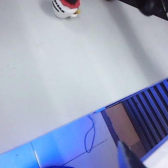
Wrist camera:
- Looking at the wrist camera feed, what's the up/down separation between the doll at [66, 1] and the gripper's pointing line? [mm]
- 14 mm up.
